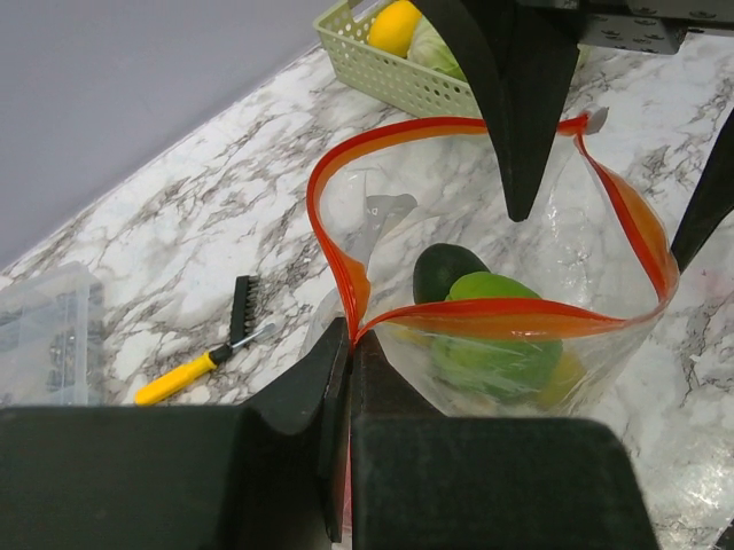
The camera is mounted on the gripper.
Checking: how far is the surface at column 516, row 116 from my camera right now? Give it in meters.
0.167 meters
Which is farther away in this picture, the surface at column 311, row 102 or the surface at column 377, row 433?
the surface at column 311, row 102
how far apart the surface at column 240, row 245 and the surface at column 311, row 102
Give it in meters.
0.243 meters
